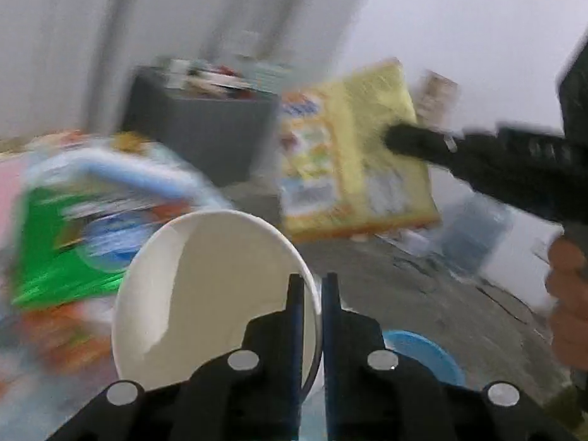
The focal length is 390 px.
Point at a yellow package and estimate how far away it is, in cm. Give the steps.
Position in the image: (350, 156)
Edges: (330, 80), (364, 235)
Size in the image = √((364 − 330)² + (235 − 80)²) = 159 px
Actual size ≈ 9.8 cm
Distance from the camera = focal length × actual size / size in the image = 390 × 9.8 / 159 = 24.0 cm
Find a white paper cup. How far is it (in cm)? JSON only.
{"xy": [211, 295], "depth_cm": 14.3}
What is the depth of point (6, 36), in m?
0.780
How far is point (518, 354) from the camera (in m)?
1.384
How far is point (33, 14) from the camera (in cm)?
82.0
